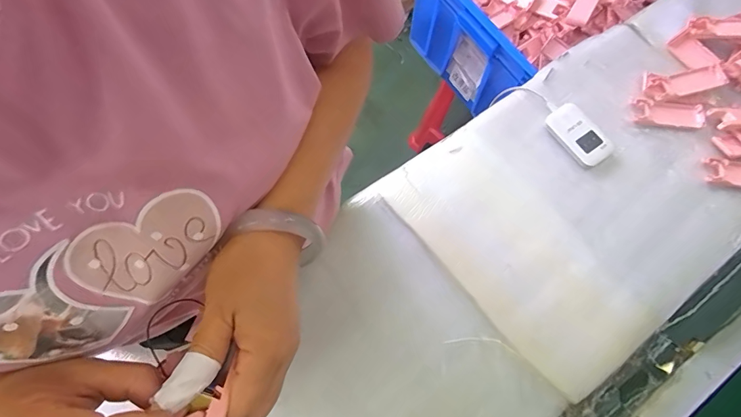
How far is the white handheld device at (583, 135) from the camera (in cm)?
55.9
